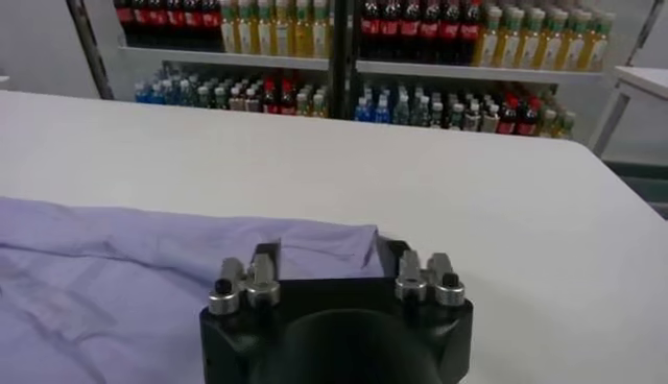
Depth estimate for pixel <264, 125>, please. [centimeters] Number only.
59.6
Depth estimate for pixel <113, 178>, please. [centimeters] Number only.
45.1
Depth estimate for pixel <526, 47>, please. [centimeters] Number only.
122.9
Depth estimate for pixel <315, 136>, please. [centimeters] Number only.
56.9
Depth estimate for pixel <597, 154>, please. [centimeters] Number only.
120.1
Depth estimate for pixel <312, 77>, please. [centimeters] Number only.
157.9
